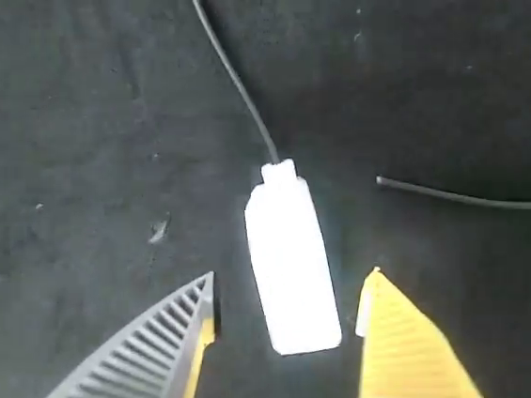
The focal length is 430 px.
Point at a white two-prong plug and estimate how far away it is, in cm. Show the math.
Position in the image: (293, 268)
Edges: (269, 163), (308, 352)
Apparent size = √((308 − 269)² + (352 − 163)²) = 193 px
Physical size ≈ 5.6 cm
Depth = focal length × physical size / apparent size = 430 × 5.6 / 193 = 12.5 cm
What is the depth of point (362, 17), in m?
0.12
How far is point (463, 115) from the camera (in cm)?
12.9
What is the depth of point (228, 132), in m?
0.13
